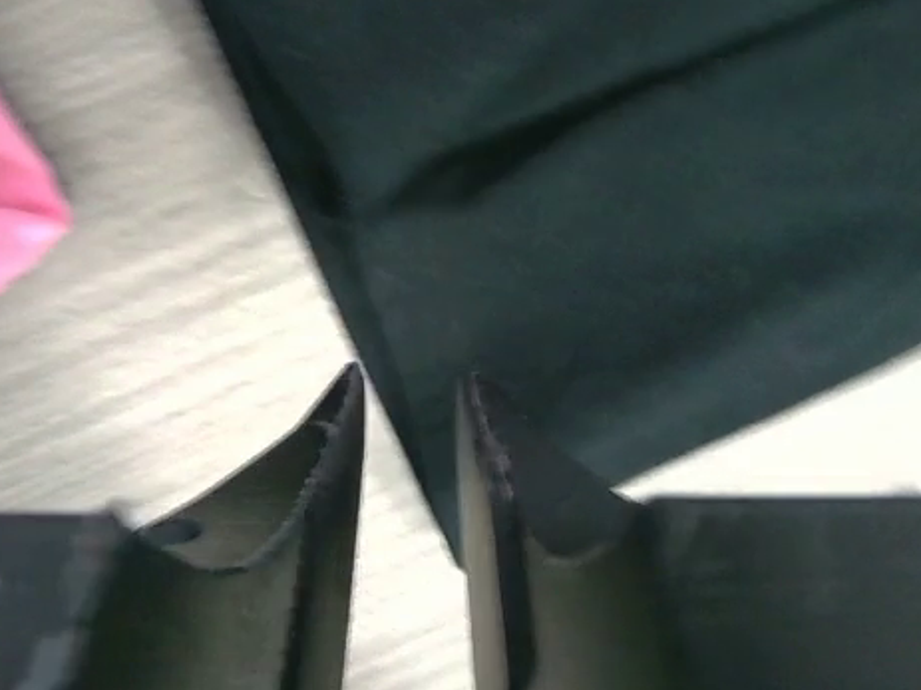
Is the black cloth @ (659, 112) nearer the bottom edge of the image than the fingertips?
No.
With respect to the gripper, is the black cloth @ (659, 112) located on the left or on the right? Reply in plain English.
The side of the gripper that the black cloth @ (659, 112) is on is the right.
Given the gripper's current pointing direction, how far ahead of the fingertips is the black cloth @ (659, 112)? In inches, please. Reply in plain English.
The fingertips would come level with the black cloth @ (659, 112) after a forward move of 3.3 in.
